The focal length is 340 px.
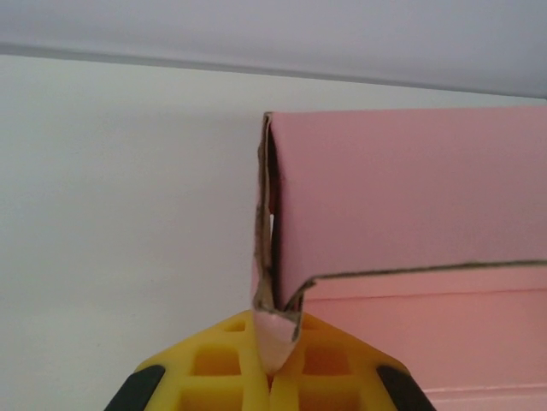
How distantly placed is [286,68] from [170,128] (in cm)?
20.9

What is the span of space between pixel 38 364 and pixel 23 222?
0.364 ft

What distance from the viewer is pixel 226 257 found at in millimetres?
293

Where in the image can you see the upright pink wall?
[410, 197]

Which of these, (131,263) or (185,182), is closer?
(131,263)

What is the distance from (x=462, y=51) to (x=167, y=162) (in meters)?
0.469

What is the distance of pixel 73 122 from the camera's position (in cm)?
32.4

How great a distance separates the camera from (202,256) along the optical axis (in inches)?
11.34

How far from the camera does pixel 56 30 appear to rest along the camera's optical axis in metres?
0.381

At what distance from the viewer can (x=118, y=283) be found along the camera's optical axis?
25.9 centimetres

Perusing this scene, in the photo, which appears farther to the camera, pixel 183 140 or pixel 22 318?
pixel 183 140

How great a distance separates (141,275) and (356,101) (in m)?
0.349

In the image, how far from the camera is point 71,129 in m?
0.319

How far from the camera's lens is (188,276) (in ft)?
0.905

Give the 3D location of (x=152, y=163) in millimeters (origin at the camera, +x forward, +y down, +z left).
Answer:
(322, -40, 114)

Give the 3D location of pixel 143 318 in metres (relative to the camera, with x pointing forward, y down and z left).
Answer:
(0.251, 0.084, 0.096)

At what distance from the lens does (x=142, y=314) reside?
0.252 metres

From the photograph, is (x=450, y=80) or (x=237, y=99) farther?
(x=450, y=80)
